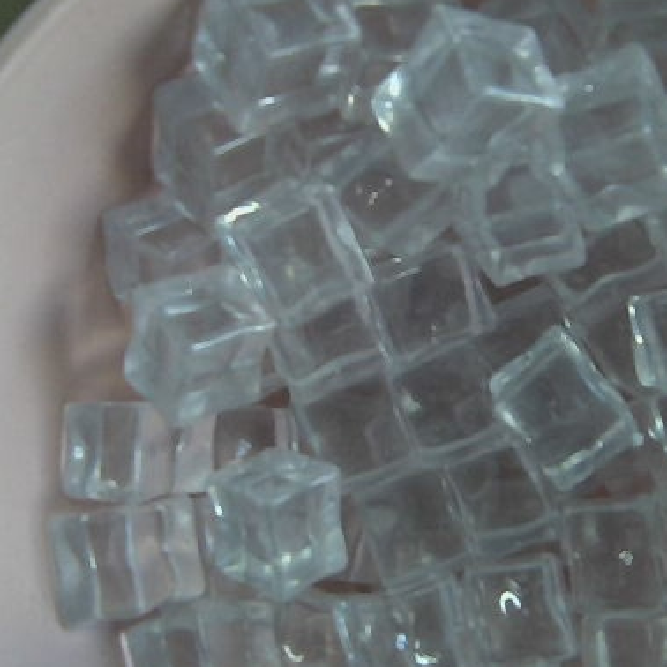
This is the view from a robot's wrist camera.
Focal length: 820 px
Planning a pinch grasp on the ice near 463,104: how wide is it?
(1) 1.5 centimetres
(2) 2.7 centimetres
2
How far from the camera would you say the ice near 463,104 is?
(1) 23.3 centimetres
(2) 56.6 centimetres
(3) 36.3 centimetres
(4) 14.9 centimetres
4
